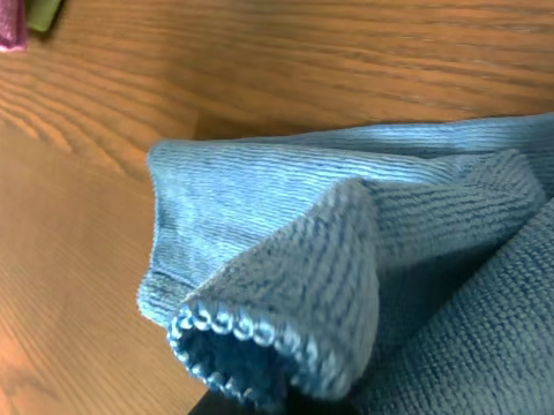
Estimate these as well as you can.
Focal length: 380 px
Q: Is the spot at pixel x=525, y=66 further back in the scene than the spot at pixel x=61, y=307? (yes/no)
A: no
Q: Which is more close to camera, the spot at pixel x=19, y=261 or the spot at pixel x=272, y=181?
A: the spot at pixel x=272, y=181
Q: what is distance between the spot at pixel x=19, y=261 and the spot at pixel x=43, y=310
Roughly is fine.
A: 6 cm
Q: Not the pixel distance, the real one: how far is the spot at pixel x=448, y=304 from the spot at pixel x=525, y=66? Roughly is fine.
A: 10 cm
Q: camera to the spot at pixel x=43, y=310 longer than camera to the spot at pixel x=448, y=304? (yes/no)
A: yes
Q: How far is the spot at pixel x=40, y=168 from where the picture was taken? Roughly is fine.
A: 32 cm
